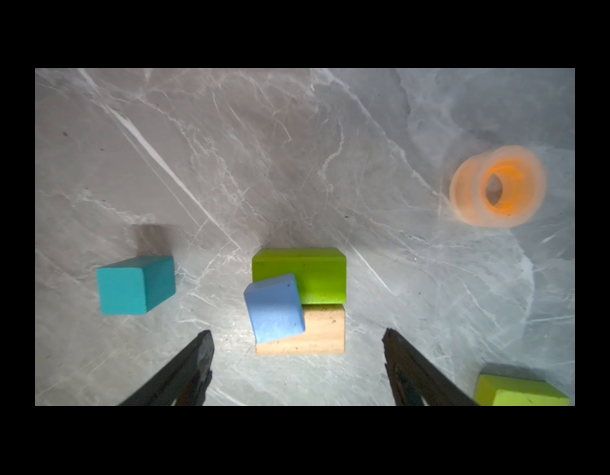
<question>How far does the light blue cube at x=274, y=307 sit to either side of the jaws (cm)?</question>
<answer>left 1.3 cm</answer>
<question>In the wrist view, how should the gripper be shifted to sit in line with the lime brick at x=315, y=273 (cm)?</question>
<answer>right 1.2 cm, up 1.2 cm</answer>
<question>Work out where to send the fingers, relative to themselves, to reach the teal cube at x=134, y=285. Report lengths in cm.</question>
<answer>left 10.3 cm, up 0.5 cm, forward 3.3 cm</answer>
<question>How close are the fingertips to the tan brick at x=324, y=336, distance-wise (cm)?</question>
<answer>3.8 cm</answer>
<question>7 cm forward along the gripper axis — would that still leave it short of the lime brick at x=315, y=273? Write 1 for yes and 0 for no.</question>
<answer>0</answer>
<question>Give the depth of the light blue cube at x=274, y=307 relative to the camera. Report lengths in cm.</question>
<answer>10.8 cm</answer>
